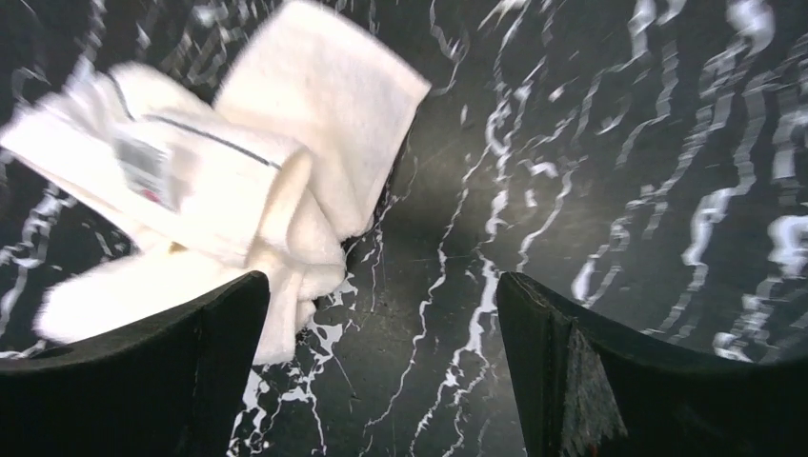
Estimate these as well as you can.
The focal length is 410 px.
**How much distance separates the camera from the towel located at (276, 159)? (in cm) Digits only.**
21.5

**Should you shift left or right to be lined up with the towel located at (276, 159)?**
left

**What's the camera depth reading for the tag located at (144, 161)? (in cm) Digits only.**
19.3

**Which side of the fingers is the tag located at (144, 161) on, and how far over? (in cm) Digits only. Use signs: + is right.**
-11.3

